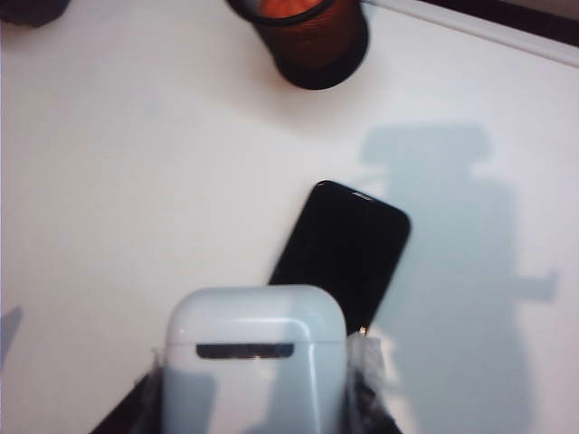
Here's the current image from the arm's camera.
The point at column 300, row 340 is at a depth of 9.1 centimetres.
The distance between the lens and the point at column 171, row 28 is 39.5 centimetres.
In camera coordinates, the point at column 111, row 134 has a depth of 39.7 centimetres.
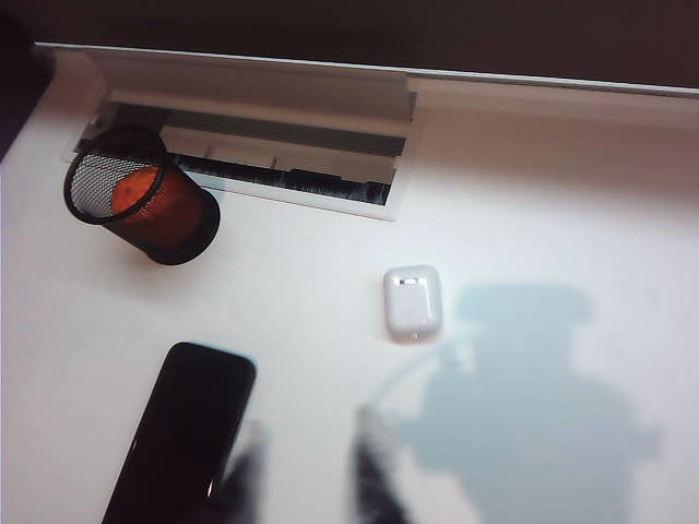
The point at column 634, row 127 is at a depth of 41.3 centimetres.
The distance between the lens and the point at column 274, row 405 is 39.3 centimetres.
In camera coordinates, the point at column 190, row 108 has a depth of 55.0 centimetres.
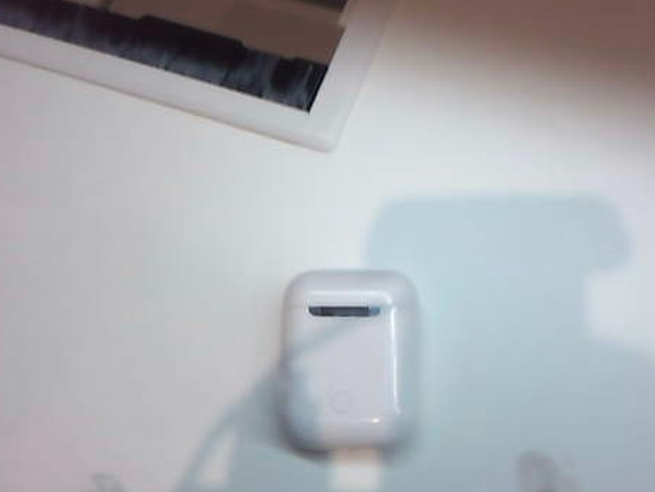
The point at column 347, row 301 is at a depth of 20.2 centimetres.
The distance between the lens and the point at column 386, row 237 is 22.8 centimetres.
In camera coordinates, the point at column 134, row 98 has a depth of 26.5 centimetres.
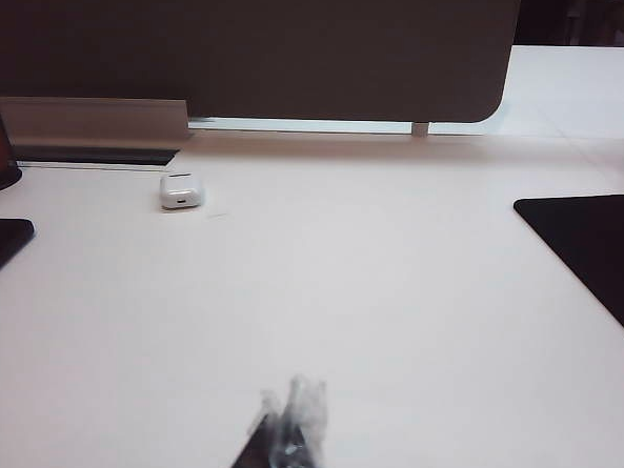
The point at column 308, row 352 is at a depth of 31.4 centimetres.
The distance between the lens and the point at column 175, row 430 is 26.5 centimetres.
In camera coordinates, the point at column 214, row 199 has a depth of 51.5 centimetres.
